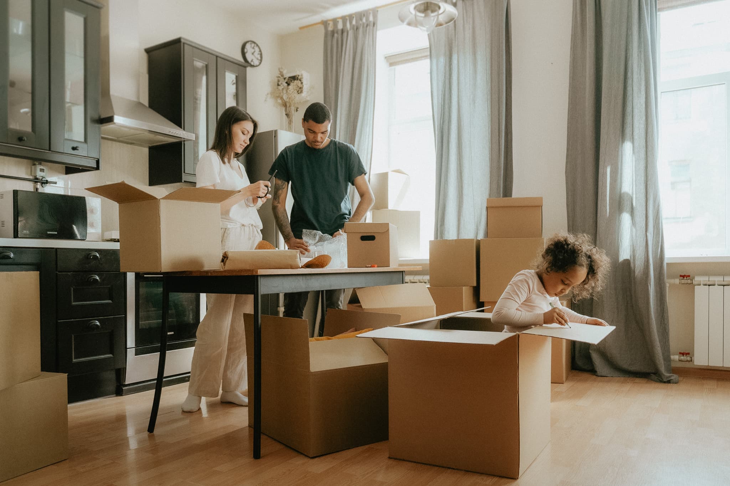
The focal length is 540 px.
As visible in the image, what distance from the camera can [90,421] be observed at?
2.25 meters

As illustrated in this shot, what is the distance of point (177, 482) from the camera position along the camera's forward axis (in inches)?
61.2

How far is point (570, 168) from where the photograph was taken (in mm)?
3252

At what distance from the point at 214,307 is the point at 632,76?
261cm

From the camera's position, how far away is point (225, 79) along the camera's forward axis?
3920 mm

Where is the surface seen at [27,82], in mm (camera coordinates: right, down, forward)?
(-1776, -847, 2830)

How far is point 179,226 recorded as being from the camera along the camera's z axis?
1.85m

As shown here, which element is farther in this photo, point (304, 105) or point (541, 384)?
point (304, 105)

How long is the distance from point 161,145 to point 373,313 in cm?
224

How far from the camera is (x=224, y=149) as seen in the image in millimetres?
2404

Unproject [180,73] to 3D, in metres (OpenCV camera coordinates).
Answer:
(-1.21, -1.11, 3.53)

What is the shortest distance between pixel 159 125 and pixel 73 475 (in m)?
2.20

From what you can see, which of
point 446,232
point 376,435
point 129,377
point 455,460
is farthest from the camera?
point 446,232

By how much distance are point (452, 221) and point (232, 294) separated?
1.78 meters

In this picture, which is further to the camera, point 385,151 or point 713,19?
point 385,151

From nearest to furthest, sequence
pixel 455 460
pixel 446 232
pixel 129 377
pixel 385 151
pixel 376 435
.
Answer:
pixel 455 460, pixel 376 435, pixel 129 377, pixel 446 232, pixel 385 151

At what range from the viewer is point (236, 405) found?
2.44 meters

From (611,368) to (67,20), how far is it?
366 cm

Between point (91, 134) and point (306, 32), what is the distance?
2.14 m

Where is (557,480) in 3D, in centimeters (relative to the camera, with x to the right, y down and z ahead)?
(55, 68, 154)

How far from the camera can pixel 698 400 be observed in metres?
2.51

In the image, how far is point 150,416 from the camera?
7.38 feet

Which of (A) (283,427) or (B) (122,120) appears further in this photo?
(B) (122,120)
